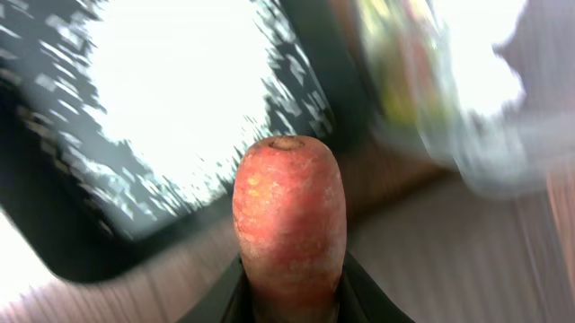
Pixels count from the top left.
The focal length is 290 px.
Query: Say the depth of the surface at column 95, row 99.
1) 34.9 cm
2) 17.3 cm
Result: 2) 17.3 cm
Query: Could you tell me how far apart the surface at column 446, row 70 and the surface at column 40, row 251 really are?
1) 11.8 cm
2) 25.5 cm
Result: 2) 25.5 cm
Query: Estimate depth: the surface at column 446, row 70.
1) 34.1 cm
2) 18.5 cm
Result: 2) 18.5 cm
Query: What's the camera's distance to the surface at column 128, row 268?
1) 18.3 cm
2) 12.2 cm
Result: 1) 18.3 cm
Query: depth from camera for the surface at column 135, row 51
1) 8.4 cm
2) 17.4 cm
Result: 2) 17.4 cm
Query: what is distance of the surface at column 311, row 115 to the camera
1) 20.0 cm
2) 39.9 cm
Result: 1) 20.0 cm
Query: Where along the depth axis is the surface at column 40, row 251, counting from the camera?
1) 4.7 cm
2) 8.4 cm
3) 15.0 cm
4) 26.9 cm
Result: 3) 15.0 cm
